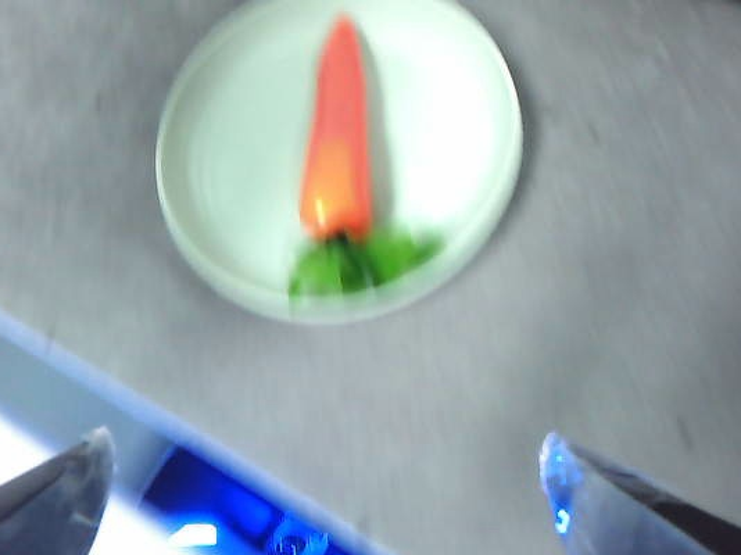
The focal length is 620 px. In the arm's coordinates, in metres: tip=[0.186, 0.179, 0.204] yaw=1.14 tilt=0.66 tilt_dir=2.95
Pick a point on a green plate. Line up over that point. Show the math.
Green plate: at (443, 107)
Going straight down, the gripper lands at: (396, 481)
Offset right in the picture: about 0.029 m
Offset up in the picture: about 0.203 m
Picture right, in the arm's axes = (cos(yaw), sin(yaw)) = (cos(1.14), sin(1.14)) = (0.418, 0.909)
Picture up, in the arm's axes = (-sin(yaw), cos(yaw)) = (-0.909, 0.418)
Move = offset right * picture right + offset up * picture up = 0.029 * (0.418, 0.909) + 0.203 * (-0.909, 0.418) = (-0.172, 0.111) m
Goal = tip + move = (0.186, 0.179) + (-0.172, 0.111) = (0.014, 0.290) m
Distance to move = sqrt((-0.172)^2 + 0.111^2) = 0.205 m
Lined up to begin with (within 0.02 m)? 0.205 >= 0.02, so no
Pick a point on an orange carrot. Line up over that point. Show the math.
Orange carrot: at (336, 197)
Going straight down, the gripper lands at: (396, 481)
Offset right in the picture: about -0.025 m
Offset up in the picture: about 0.135 m
Picture right, in the arm's axes = (cos(yaw), sin(yaw)) = (cos(1.14), sin(1.14)) = (0.418, 0.909)
Picture up, in the arm's axes = (-sin(yaw), cos(yaw)) = (-0.909, 0.418)
Move = offset right * picture right + offset up * picture up = -0.025 * (0.418, 0.909) + 0.135 * (-0.909, 0.418) = (-0.133, 0.034) m
Goal = tip + move = (0.186, 0.179) + (-0.133, 0.034) = (0.053, 0.213) m
Distance to move = sqrt((-0.133)^2 + 0.034^2) = 0.137 m
Lined up to begin with (within 0.02 m)? 0.137 >= 0.02, so no
